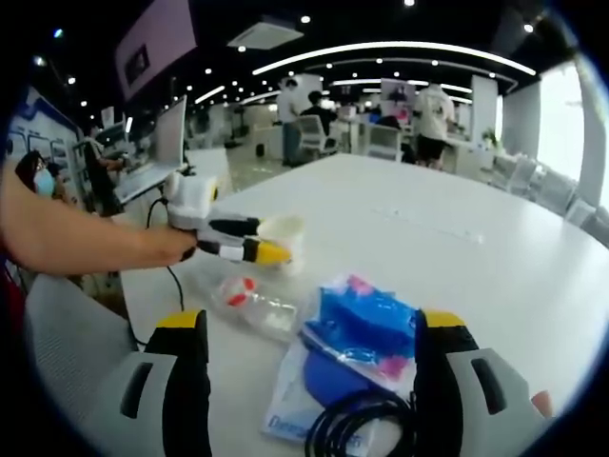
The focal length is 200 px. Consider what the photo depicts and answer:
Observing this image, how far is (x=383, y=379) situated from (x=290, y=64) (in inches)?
244.34

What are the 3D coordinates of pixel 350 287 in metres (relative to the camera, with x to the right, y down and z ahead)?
(0.052, 0.078, 0.239)

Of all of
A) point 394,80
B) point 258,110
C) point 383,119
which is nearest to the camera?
point 383,119

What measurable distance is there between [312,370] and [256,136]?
220.01 inches

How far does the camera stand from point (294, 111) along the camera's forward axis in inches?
129.49

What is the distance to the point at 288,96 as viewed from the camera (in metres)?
3.21

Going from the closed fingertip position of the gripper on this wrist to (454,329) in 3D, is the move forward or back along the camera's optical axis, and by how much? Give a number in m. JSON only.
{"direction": "back", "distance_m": 0.056}

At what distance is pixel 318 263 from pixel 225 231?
169 mm

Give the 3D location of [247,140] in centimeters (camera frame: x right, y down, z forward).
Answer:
(-171.0, -237.5, 518.6)

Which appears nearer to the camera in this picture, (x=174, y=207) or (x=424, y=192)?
(x=174, y=207)

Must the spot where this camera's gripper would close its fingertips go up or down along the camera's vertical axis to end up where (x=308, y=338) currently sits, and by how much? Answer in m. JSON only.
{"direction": "down", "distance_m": 0.075}

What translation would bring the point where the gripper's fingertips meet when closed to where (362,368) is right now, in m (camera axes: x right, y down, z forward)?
(0.045, 0.097, 0.040)

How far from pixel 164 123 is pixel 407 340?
0.96 m

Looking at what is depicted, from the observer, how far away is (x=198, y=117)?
4.32 metres

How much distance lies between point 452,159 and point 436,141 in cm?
54.7

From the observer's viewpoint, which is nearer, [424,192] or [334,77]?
[424,192]

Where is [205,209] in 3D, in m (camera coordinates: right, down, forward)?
(-0.135, -0.019, 0.239)

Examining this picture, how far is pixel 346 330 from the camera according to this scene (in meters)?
0.20

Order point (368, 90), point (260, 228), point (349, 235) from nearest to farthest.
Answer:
point (260, 228)
point (349, 235)
point (368, 90)

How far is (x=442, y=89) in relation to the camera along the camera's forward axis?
1.68m

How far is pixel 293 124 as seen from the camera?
340.2 cm

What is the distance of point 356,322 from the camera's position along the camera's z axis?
0.19m

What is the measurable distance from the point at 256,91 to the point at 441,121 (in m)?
4.83

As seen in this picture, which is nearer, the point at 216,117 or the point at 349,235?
the point at 349,235

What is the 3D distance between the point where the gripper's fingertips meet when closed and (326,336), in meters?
0.10

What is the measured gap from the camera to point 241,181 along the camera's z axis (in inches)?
134.69

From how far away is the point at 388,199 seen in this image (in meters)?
0.56
